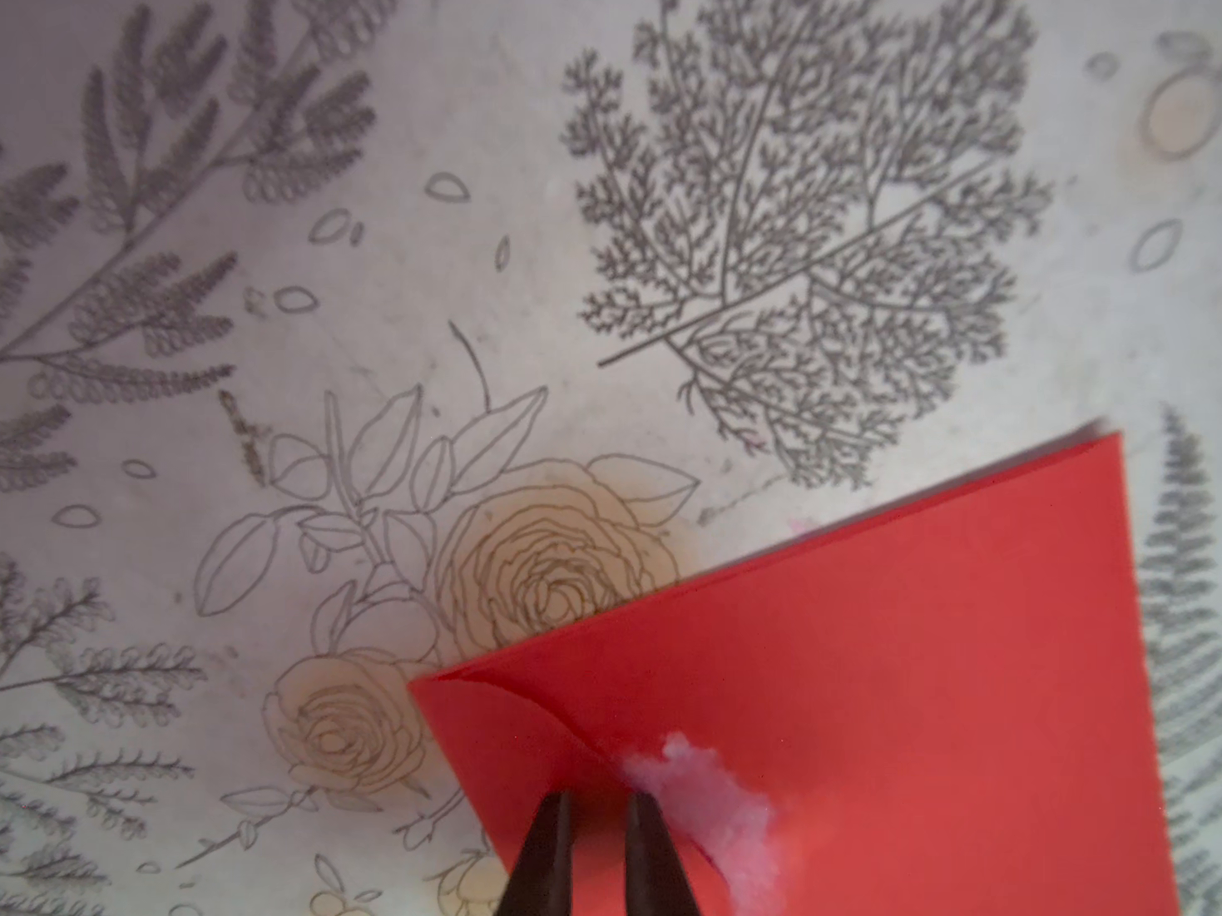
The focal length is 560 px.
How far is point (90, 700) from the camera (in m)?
0.092
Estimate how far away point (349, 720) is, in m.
0.092
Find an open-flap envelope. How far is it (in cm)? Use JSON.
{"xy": [878, 700], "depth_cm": 8.8}
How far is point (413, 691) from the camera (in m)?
0.090
